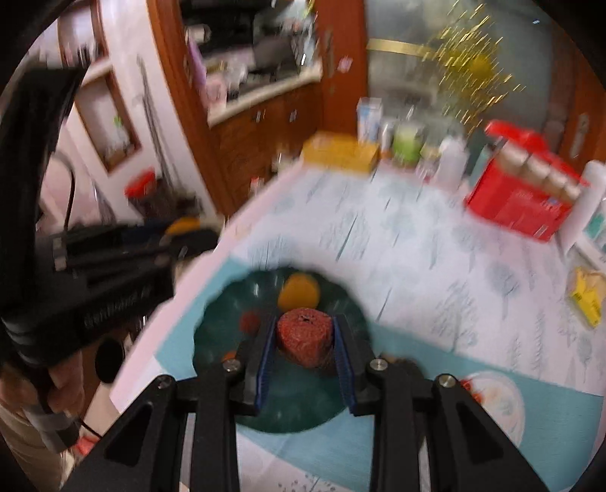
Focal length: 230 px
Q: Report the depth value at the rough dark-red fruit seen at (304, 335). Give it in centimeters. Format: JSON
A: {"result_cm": 11}
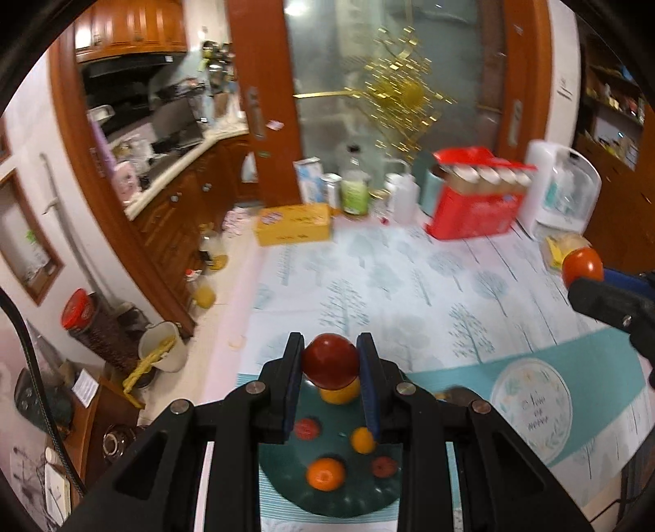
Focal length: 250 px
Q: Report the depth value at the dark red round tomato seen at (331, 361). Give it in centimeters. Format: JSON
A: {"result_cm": 11}
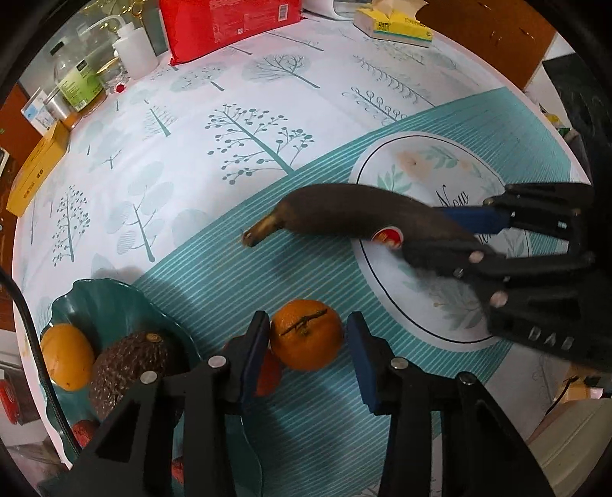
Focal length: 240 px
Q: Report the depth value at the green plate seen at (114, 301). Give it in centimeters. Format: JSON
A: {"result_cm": 12}
